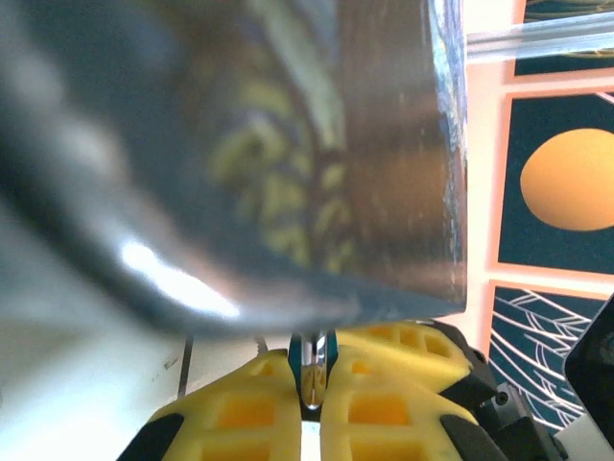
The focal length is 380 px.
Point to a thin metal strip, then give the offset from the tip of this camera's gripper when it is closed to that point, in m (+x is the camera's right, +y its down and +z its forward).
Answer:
[312,365], offset (0.000, -0.007, -0.015)

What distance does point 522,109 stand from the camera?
2.268 ft

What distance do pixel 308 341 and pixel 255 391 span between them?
15 mm

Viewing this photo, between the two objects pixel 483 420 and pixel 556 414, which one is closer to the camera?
pixel 483 420

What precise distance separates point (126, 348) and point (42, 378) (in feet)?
0.077

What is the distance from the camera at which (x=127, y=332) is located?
11.2 cm

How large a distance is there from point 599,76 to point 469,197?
0.954 feet

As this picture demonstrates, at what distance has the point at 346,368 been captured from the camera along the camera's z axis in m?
0.080

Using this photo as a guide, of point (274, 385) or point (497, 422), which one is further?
point (497, 422)

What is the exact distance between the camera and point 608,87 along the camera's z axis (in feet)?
2.099

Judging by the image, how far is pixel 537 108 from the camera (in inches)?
26.81

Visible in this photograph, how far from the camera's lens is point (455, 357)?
0.146 meters

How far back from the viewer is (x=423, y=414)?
64mm

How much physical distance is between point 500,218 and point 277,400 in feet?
2.336

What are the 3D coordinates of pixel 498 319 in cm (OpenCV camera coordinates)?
(34.0, 15.2, 66.2)

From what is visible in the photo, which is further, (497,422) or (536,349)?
(536,349)

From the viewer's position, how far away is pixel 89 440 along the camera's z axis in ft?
0.340

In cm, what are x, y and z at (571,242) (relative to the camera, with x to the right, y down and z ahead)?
(44.9, 1.7, 63.3)
